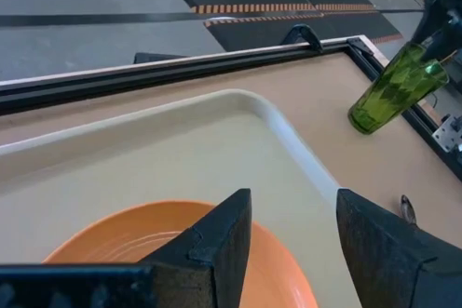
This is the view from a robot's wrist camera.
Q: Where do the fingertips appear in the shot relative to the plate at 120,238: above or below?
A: Above
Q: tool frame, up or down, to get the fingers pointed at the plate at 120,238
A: Down
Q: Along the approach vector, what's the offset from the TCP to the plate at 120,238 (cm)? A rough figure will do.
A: About 12 cm
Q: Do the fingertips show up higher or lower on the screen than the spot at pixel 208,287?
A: Higher
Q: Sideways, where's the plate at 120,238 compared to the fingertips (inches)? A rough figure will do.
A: 5 in to the left
